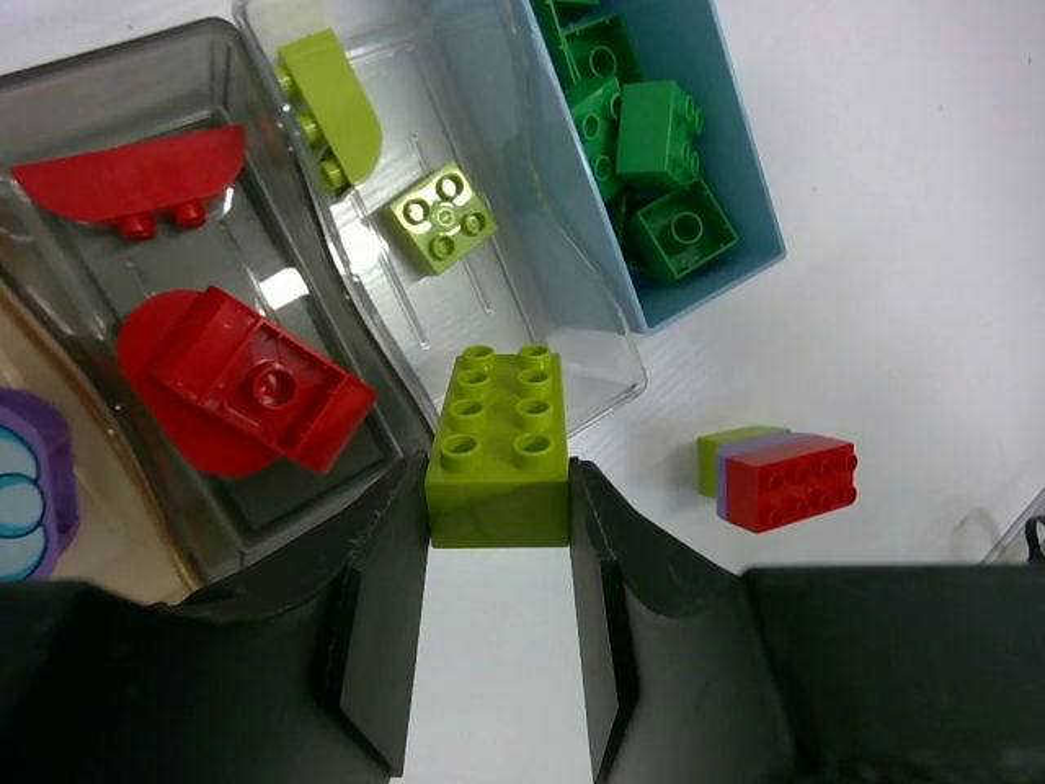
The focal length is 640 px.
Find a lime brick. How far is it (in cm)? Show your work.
Pixel: (498, 469)
Opposite edges: (433, 445), (565, 445)
Apparent size = 565 - 433 = 132 px
Physical size ≈ 3.0 cm
Depth = focal length * physical size / apparent size = 640 * 3.0 / 132 = 14.5 cm
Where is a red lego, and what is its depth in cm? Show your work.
Pixel: (240, 396)
Opposite edges: (124, 322), (334, 460)
Apparent size = sqrt((334 - 124)^2 + (460 - 322)^2) = 251 px
Physical size ≈ 7.4 cm
Depth = focal length * physical size / apparent size = 640 * 7.4 / 251 = 18.9 cm
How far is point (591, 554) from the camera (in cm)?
10.3
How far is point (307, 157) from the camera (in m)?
0.186
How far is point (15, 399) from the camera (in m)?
0.193
